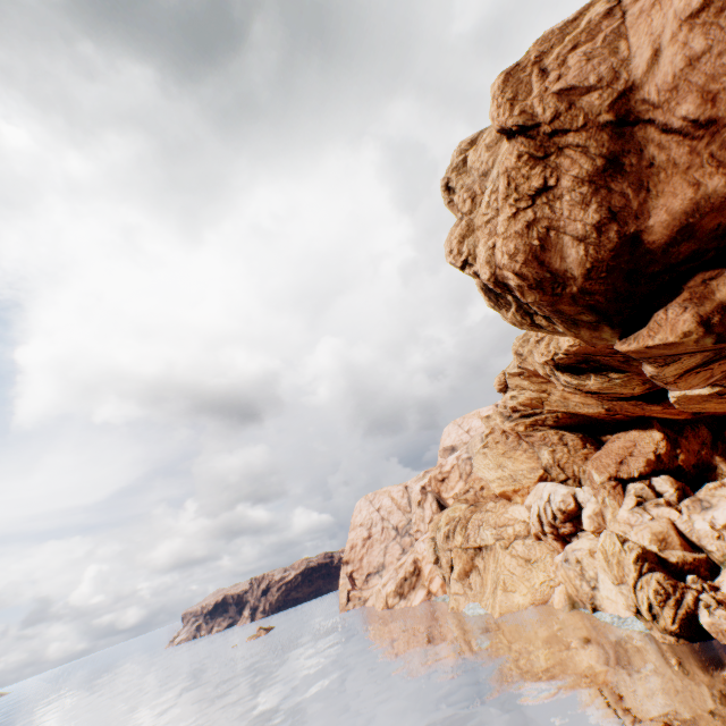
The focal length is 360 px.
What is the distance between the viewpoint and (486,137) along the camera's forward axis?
23.0m

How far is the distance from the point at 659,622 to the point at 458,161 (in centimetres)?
4167

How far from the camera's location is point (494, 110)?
666 inches

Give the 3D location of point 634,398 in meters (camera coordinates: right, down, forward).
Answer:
(29.14, 3.83, 38.94)

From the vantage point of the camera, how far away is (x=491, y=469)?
228 ft

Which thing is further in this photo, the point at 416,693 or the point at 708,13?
the point at 416,693

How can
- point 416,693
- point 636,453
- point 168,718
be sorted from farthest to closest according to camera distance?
point 168,718, point 636,453, point 416,693

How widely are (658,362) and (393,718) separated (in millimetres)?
38621

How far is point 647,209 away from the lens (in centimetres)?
1346

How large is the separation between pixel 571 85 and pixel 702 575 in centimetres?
4182

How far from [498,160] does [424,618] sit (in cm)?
6978

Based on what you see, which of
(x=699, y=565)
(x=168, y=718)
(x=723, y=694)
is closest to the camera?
(x=723, y=694)

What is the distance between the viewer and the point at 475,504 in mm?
74562

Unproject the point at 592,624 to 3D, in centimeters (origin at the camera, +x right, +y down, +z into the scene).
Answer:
(2419, 2753, 3822)

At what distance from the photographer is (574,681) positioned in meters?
29.4

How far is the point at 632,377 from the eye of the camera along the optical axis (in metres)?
34.5

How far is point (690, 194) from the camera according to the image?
12.4 metres

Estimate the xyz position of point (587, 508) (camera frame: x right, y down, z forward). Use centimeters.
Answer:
(2748, 1788, 4453)

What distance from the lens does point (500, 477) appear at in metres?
67.4

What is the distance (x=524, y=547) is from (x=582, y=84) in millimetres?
61168

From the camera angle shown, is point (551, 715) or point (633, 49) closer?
point (633, 49)

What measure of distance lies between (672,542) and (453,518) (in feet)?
136
